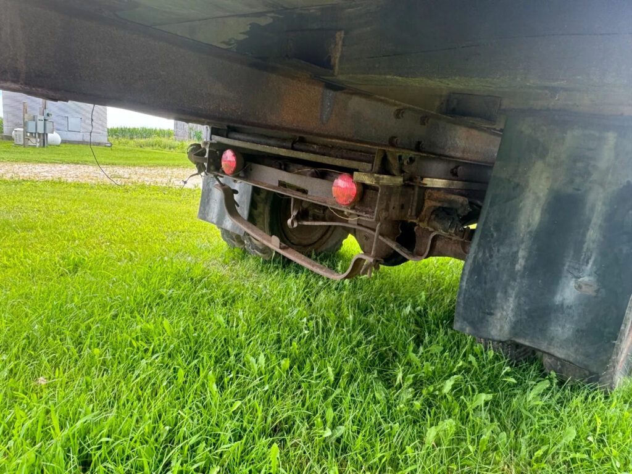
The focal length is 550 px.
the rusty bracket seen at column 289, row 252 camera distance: 2.641 m
